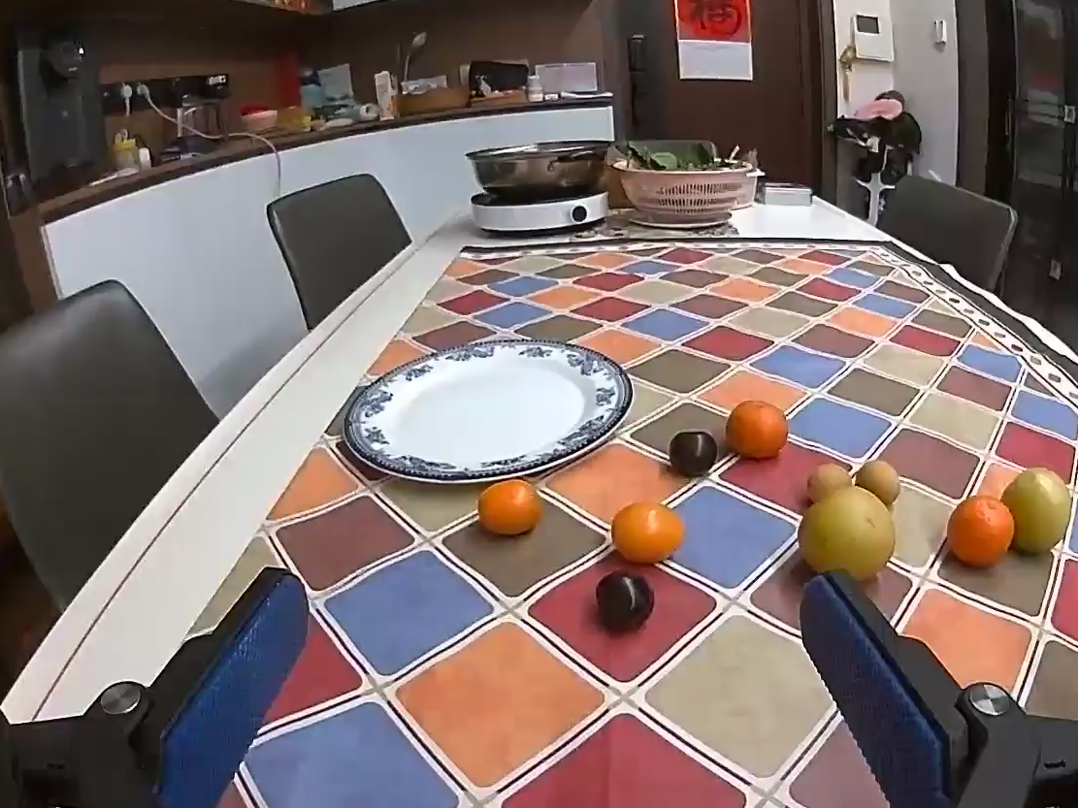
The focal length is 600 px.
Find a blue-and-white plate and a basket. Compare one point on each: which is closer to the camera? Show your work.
Blue-and-white plate: at (488, 407), depth ≈ 45.7 cm
Basket: at (687, 198), depth ≈ 92.3 cm
Compare the depths: 45.7 < 92.3
Answer: blue-and-white plate
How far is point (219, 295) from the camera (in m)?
1.136
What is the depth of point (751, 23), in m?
2.103
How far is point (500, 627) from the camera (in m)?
0.269
